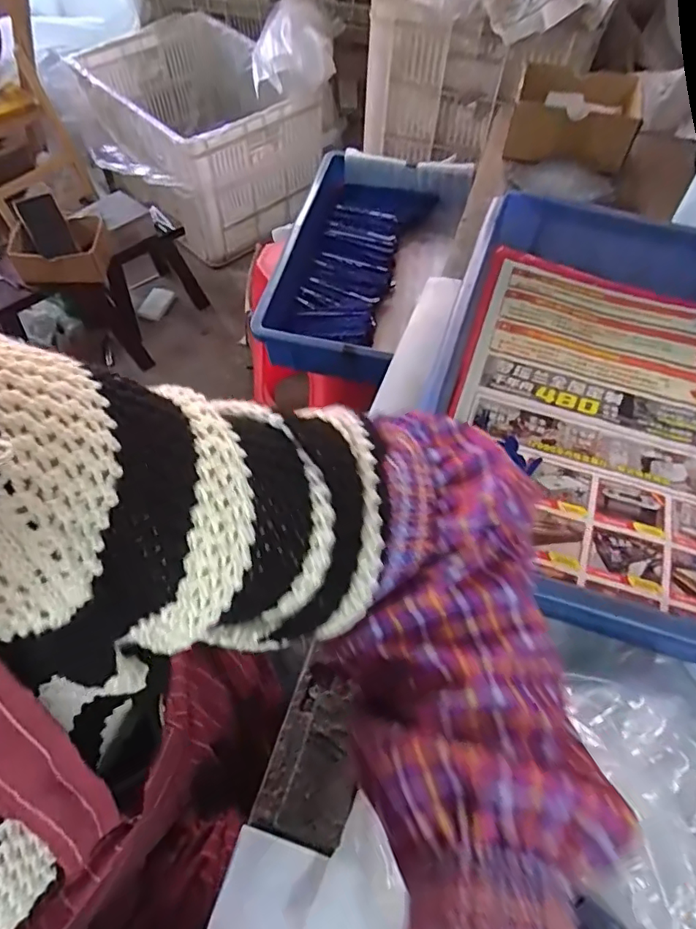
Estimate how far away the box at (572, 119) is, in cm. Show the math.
Edges: (513, 107), (641, 125)
Actual size ~ 17.8 cm
Size in pixels = sqrt((641 - 513)**2 + (125 - 107)**2) = 129 px
Focal length ~ 540 px
Distance = focal length * actual size / size in pixels = 540 * 17.8 / 129 = 74.5 cm
